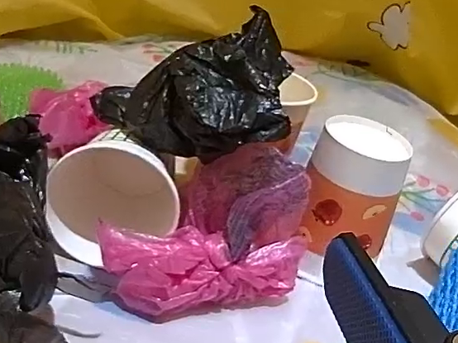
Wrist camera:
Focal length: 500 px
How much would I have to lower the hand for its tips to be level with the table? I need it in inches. 3.7 inches.
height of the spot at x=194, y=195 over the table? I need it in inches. 1.8 inches.
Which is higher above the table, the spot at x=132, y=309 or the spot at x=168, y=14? The spot at x=168, y=14.
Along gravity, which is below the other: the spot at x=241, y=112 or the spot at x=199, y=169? The spot at x=199, y=169.
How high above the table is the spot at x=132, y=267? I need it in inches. 1.0 inches.
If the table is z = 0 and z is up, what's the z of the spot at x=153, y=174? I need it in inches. 2.2 inches.
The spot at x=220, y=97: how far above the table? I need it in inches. 3.8 inches.
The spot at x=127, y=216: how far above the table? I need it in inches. 1.1 inches.
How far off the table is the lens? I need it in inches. 7.1 inches.
